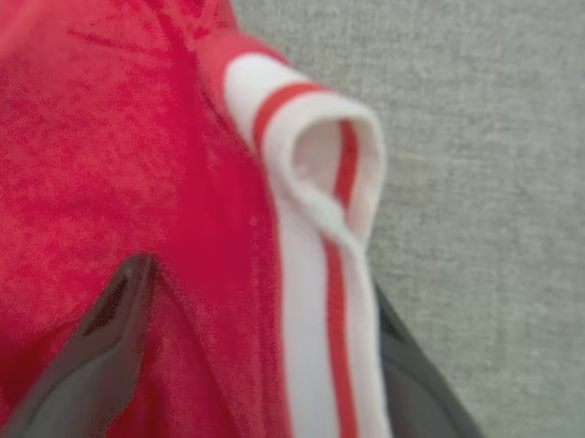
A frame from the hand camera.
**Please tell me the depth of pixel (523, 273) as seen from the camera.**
10.2 cm.

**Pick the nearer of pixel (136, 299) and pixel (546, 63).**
Pixel (136, 299).

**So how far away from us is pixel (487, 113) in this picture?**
11.0 cm.

